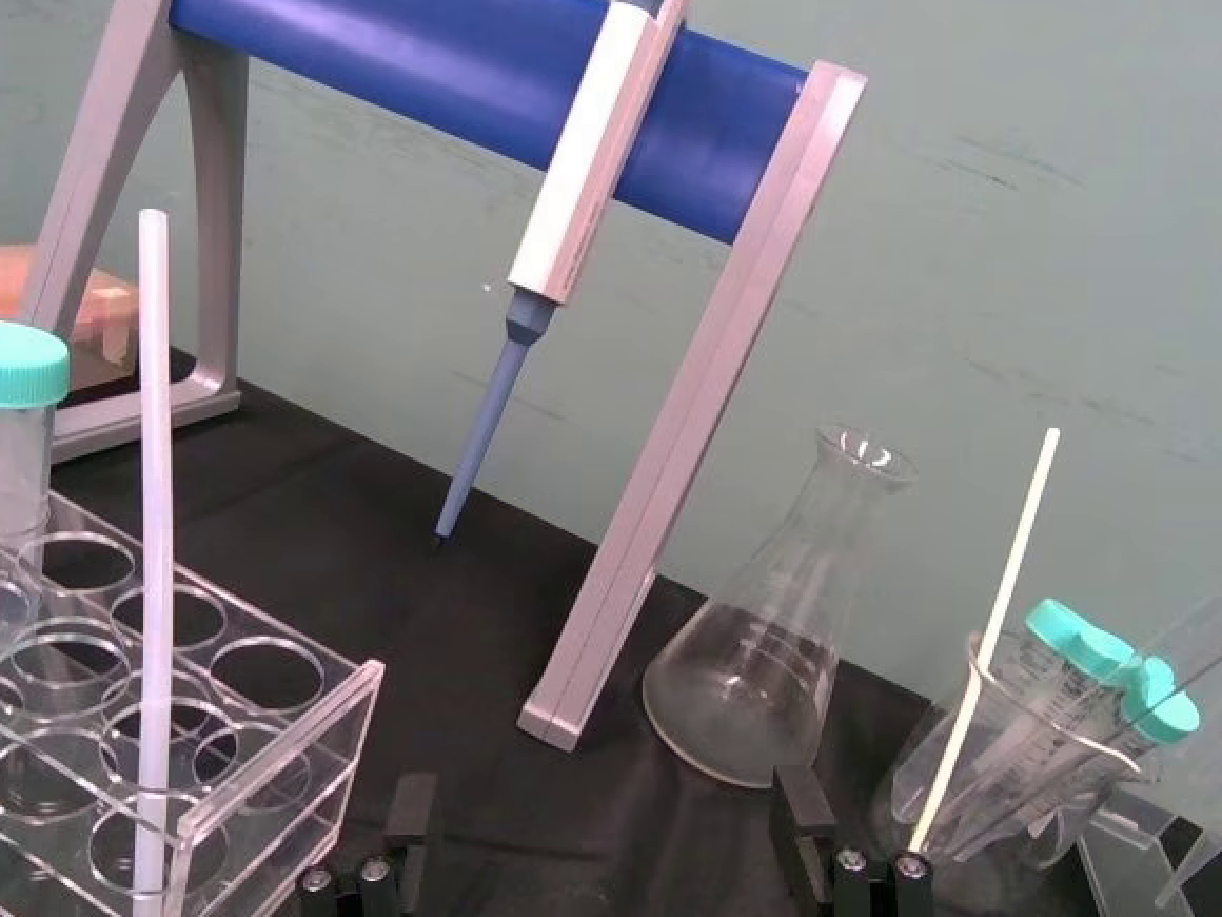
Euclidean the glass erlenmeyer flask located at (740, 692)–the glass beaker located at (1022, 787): 0.11 m.
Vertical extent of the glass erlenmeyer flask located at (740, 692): 0.15 m.
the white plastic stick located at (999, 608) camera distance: 0.35 m.
